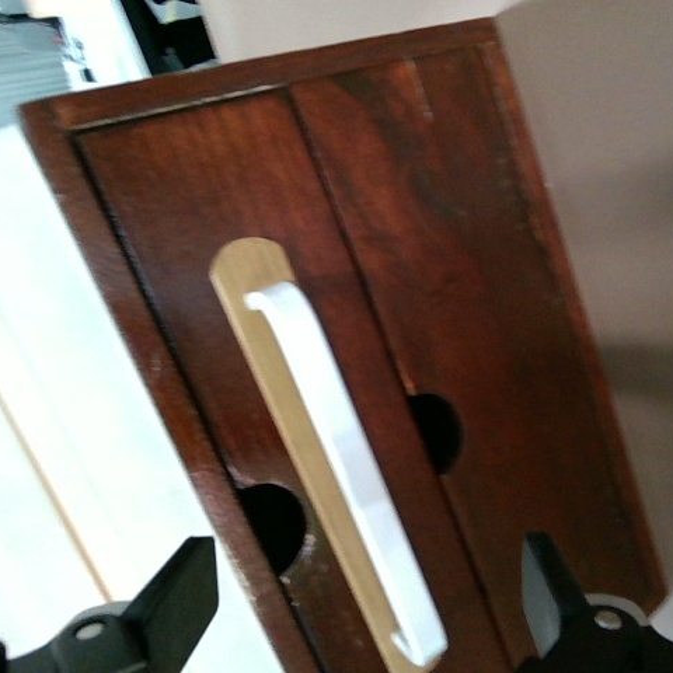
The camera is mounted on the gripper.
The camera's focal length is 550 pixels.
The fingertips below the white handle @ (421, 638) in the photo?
no

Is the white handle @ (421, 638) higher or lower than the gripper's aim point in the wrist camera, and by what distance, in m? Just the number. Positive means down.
0.074

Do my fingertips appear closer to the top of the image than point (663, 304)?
no

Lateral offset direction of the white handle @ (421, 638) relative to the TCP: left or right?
right

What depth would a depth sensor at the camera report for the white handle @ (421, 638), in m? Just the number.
0.217

